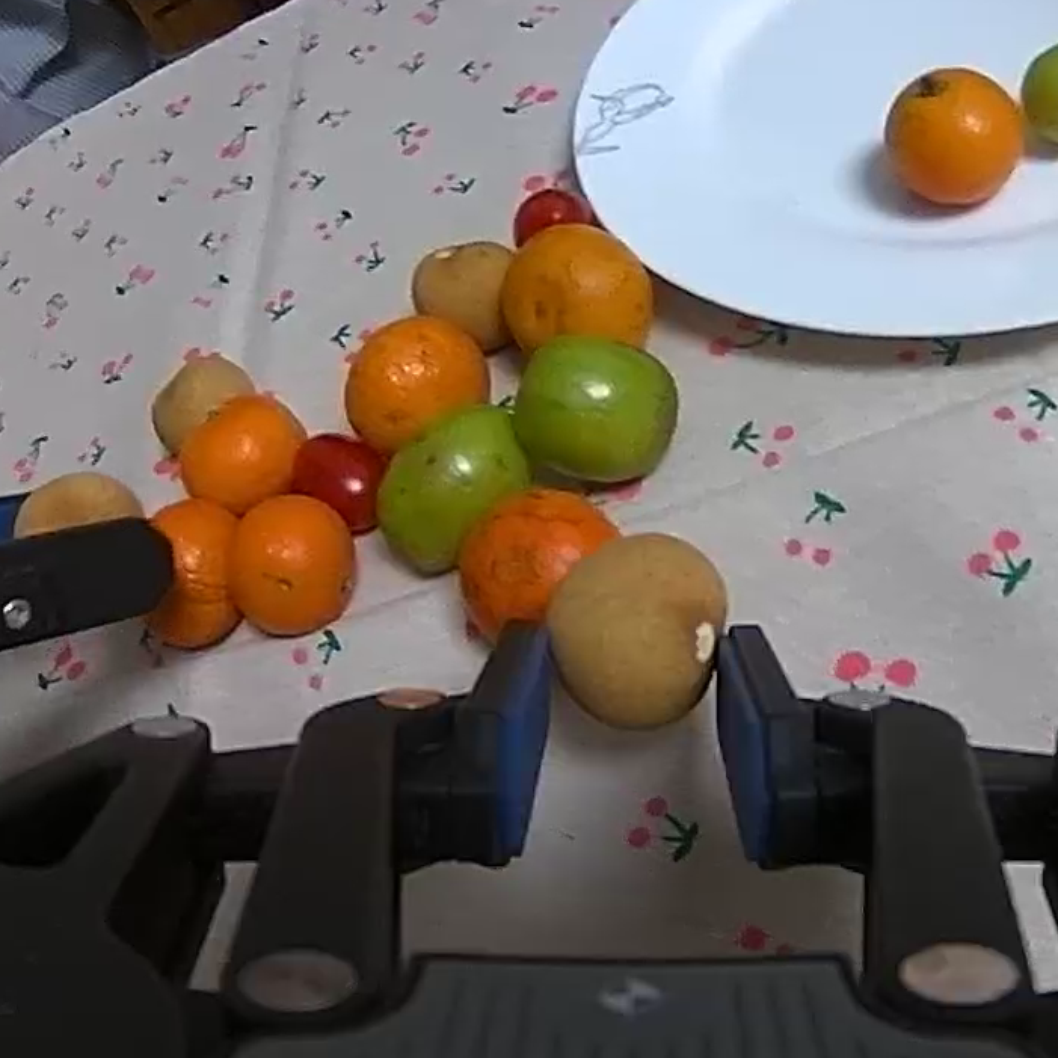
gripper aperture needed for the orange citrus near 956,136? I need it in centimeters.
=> 3 cm
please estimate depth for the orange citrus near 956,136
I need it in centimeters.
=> 23 cm
